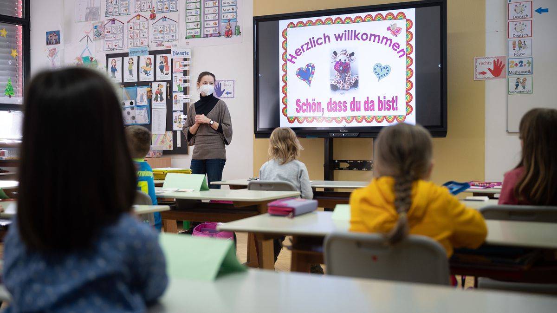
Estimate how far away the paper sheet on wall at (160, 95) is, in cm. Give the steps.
Endpoints: (159, 82), (159, 108)
True size ≈ 29.7 cm
Size in pixels = 108 − 82 = 26 px
Focal length ≈ 490 px
Depth = focal length × true size ÷ size in pixels = 490 × 29.7 ÷ 26 = 559.7 cm
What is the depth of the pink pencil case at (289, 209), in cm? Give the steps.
Endpoints: (267, 209), (317, 206)
True size ≈ 18.4 cm
Size in pixels = √((317 − 267)² + (209 − 206)²) = 50 px
Depth = focal length × true size ÷ size in pixels = 490 × 18.4 ÷ 50 = 180.3 cm
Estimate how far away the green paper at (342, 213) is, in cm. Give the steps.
Endpoints: (331, 215), (350, 215)
True size ≈ 6.6 cm
Size in pixels = 350 − 331 = 19 px
Depth = focal length × true size ÷ size in pixels = 490 × 6.6 ÷ 19 = 170.2 cm
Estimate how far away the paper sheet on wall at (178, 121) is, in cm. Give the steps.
Endpoints: (179, 111), (179, 130)
True size ≈ 21.0 cm
Size in pixels = 130 − 111 = 19 px
Depth = focal length × true size ÷ size in pixels = 490 × 21.0 ÷ 19 = 541.6 cm
